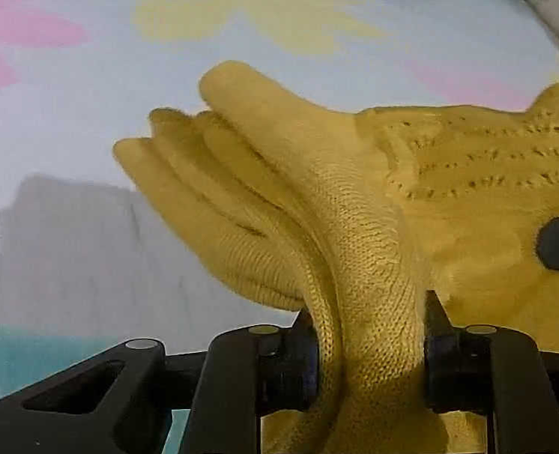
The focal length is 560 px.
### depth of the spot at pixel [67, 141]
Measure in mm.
355 mm

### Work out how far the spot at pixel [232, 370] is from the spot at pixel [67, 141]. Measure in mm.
305 mm

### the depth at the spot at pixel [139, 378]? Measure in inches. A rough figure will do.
4 in

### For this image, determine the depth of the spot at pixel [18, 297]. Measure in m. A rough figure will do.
0.27 m

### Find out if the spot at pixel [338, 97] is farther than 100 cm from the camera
no

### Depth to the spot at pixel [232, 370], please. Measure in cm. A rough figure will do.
9 cm

